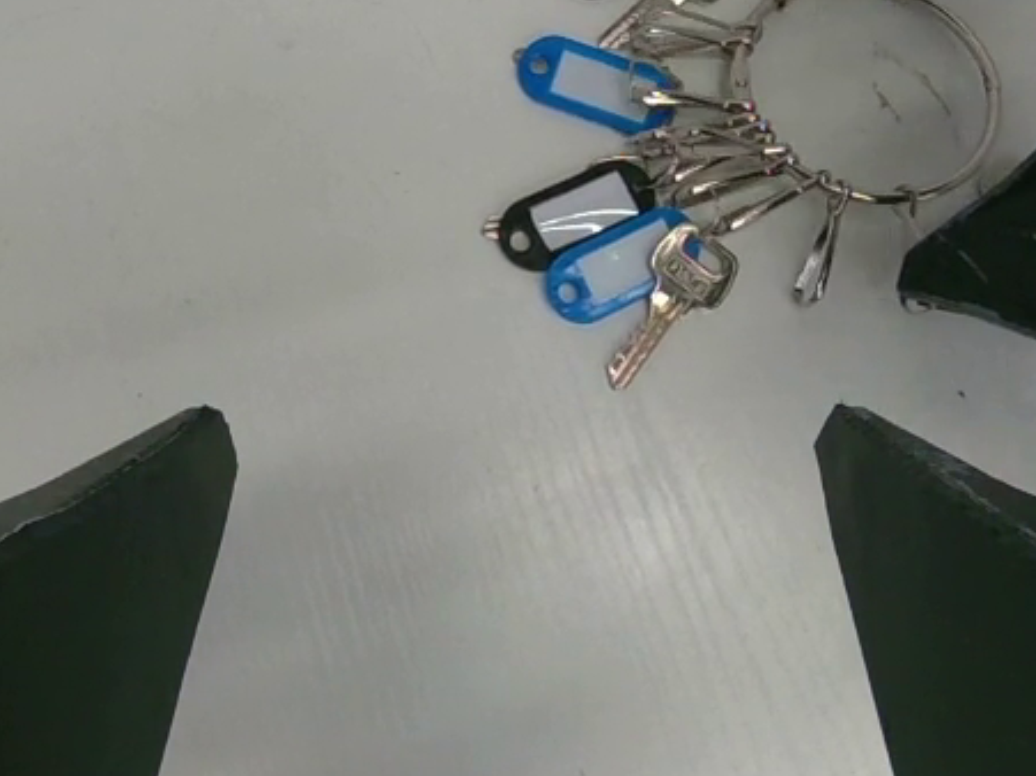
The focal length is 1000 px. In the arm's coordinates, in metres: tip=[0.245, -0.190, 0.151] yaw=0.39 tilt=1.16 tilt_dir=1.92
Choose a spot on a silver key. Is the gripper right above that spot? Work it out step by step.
Silver key: pixel (694, 285)
Spot straight below the gripper: (496, 505)
Gap right in the image ≈ 0.056 m
Gap up in the image ≈ 0.062 m
Image right, in the arm's axes = (cos(yaw), sin(yaw)) = (cos(0.39), sin(0.39)) = (0.925, 0.380)
Image up, in the arm's axes = (-sin(yaw), cos(yaw)) = (-0.380, 0.925)
Move = gap right · image right + gap up · image up = 0.056 · (0.925, 0.380) + 0.062 · (-0.380, 0.925) = (0.028, 0.079) m
Goal = tip + move = (0.245, -0.190) + (0.028, 0.079) = (0.273, -0.111) m
Distance to move = √(0.028² + 0.079²) = 0.084 m
Lined up (within 0.02 m)? 0.084 ≥ 0.02, so no
